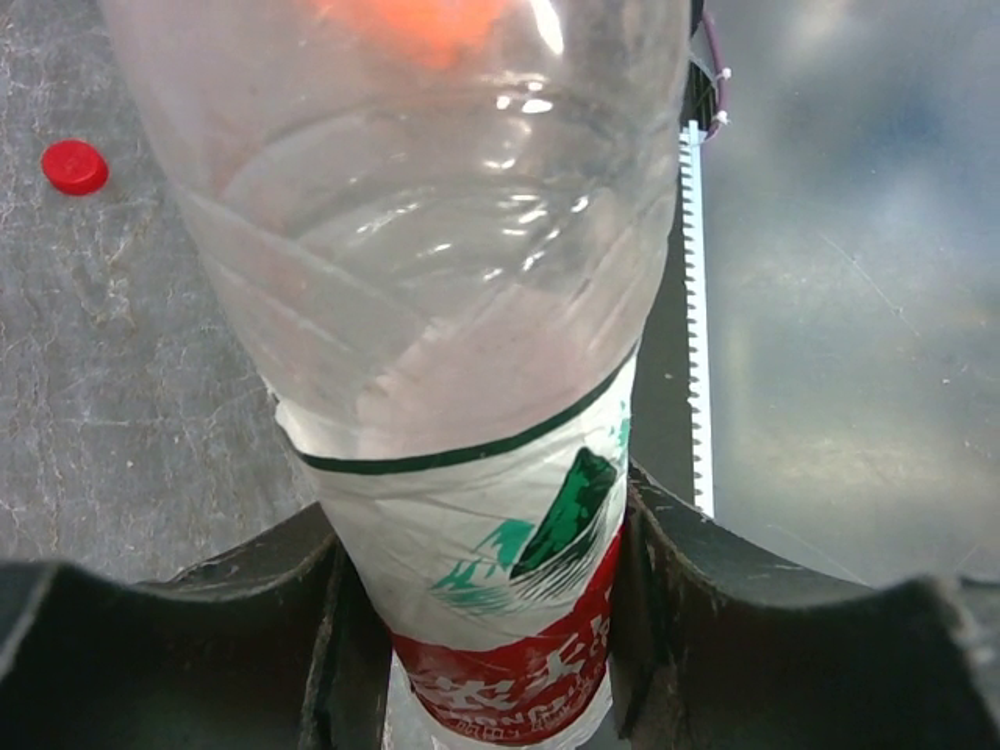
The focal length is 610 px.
Tell me the width of the red cap in the real world.

The red cap: about 3.5 cm.

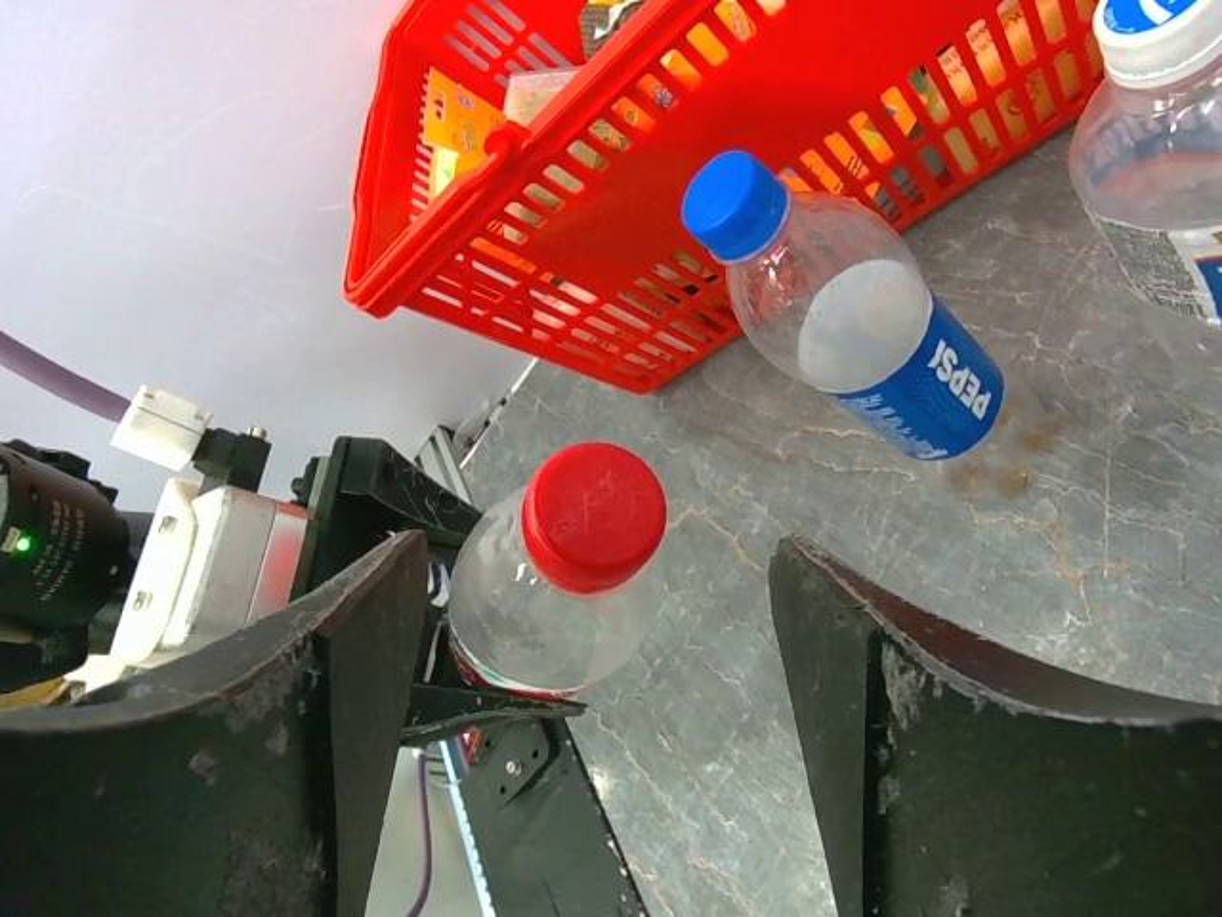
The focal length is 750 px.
Tell me the width of the blue-labelled bottle at (833, 300) in the real world.

The blue-labelled bottle at (833, 300): about 5.3 cm.

